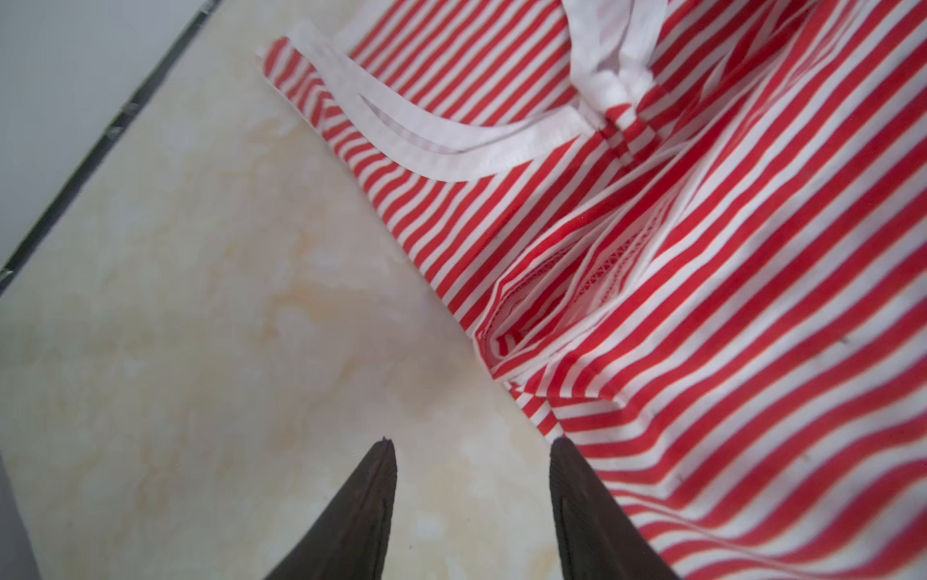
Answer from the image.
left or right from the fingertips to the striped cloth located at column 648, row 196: right
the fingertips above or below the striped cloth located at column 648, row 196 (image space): below
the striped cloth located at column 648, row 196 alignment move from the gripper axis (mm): 69 right, 60 up
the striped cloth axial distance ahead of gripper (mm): 61
